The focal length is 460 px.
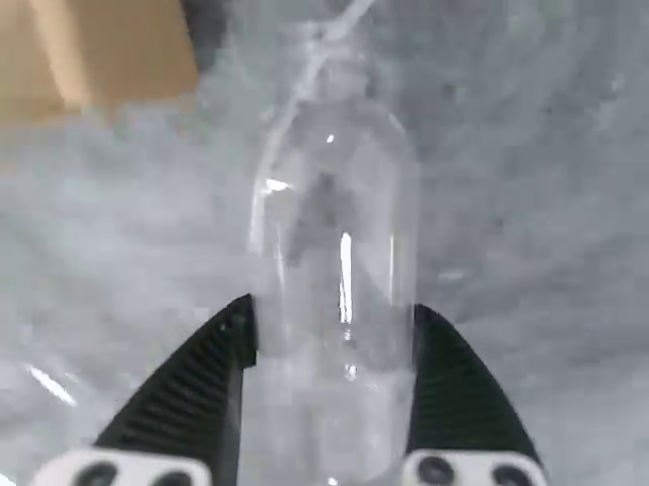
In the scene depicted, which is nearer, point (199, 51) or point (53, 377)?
point (199, 51)

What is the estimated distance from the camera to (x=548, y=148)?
0.401 feet

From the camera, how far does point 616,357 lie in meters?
0.149

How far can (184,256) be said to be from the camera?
0.461 ft

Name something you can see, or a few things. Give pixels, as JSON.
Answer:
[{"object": "clear bottle", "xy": [335, 233]}]

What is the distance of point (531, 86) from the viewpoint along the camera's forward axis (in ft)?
0.381

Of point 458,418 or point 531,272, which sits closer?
point 458,418

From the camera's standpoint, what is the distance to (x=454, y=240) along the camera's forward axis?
13.4 centimetres

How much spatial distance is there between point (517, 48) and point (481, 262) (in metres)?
0.059

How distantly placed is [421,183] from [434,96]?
0.92 inches

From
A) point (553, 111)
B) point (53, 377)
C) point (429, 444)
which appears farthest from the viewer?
point (53, 377)

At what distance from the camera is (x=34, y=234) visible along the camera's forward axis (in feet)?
0.463

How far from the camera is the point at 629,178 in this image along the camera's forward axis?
0.125 m

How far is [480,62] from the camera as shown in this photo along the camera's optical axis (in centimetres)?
11.4

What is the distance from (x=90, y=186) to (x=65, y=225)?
16mm

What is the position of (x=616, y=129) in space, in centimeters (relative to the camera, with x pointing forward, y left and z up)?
(12.0, -7.4, 3.0)

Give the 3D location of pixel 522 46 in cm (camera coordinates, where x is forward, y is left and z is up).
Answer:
(11.2, -4.6, 4.8)

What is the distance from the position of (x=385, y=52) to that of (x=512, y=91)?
0.034 meters
